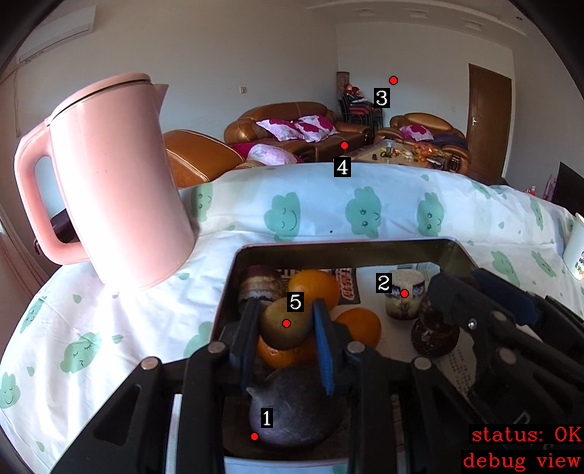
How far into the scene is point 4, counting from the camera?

~244.3 cm

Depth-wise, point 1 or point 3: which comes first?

point 1

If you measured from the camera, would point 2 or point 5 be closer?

point 5

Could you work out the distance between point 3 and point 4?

~225.2 cm

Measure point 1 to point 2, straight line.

~13.5 cm

